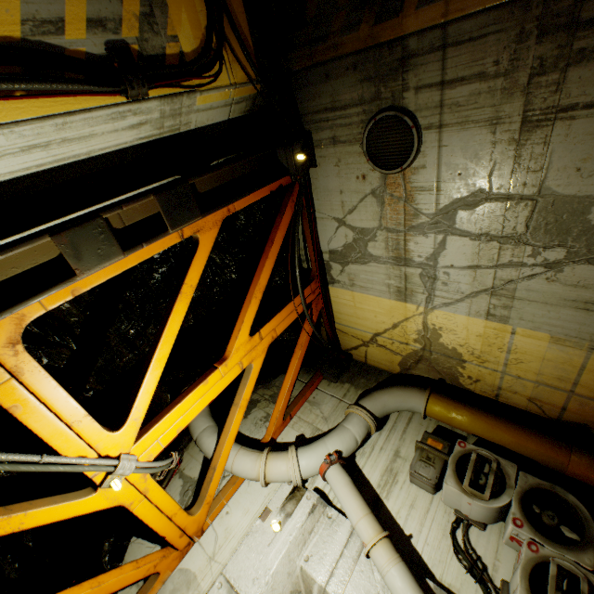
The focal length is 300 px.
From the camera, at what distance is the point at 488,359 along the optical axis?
5105mm

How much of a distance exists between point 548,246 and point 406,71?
9.02 ft

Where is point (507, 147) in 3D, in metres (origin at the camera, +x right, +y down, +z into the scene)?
(2.41, -1.72, 3.40)

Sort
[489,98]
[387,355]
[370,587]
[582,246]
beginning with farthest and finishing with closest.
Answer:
[387,355] → [370,587] → [582,246] → [489,98]

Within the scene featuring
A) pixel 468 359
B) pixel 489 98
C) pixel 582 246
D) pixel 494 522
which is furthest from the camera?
pixel 468 359

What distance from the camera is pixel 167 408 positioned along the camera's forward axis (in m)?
4.10

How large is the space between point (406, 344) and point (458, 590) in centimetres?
361

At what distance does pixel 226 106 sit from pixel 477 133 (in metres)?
3.13

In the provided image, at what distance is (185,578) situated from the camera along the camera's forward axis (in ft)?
15.1

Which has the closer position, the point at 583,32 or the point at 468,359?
the point at 583,32

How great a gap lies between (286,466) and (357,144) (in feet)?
17.2

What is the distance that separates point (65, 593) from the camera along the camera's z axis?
3.53 metres

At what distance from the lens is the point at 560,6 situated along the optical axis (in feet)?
8.68

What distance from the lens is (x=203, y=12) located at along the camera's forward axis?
10.8 ft

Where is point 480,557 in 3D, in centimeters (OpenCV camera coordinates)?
(252, 359, 409)

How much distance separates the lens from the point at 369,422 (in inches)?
212

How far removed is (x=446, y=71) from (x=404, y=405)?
202 inches

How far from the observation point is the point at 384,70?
12.1ft

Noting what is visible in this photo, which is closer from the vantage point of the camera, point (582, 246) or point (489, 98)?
point (489, 98)

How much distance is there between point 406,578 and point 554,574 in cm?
162

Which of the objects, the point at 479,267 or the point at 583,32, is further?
the point at 479,267

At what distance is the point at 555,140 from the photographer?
10.3 ft

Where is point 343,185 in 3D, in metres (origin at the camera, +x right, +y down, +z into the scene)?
(0.78, -1.85, 4.93)
